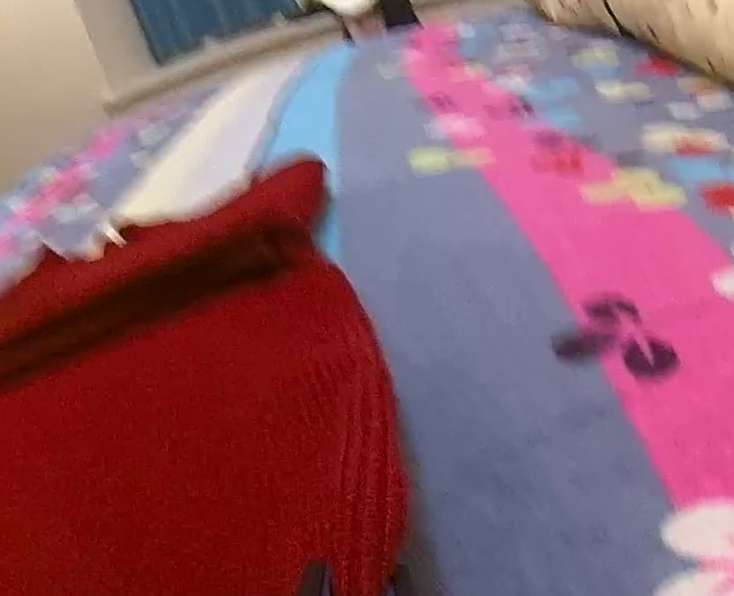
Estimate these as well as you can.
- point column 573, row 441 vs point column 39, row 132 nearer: Point column 573, row 441.
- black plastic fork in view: No.
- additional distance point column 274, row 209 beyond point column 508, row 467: 216 millimetres.
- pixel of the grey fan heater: Not in frame.
